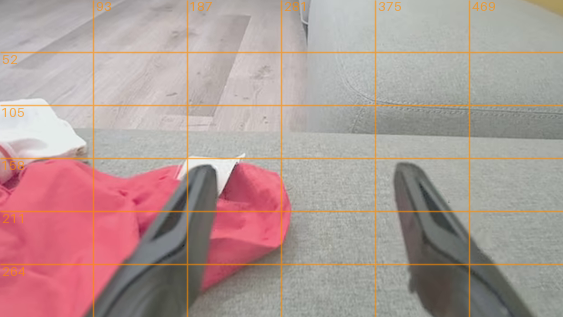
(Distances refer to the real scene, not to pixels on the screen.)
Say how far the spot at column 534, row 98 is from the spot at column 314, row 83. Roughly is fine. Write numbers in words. Thirty-eight centimetres.
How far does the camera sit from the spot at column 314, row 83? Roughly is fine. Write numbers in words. Eighty-one centimetres.
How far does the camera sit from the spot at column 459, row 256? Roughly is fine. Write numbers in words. Seven centimetres.
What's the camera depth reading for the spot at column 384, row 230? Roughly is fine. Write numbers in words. Twenty-five centimetres.
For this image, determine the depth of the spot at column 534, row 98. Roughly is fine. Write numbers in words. Fifty-four centimetres.
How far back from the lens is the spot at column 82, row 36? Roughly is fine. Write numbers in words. One hundred eighty-two centimetres.
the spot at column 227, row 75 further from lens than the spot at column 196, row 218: Yes.
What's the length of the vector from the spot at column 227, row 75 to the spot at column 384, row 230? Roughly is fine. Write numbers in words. One hundred thirty-one centimetres.
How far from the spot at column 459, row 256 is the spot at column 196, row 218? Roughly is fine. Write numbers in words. Five centimetres.
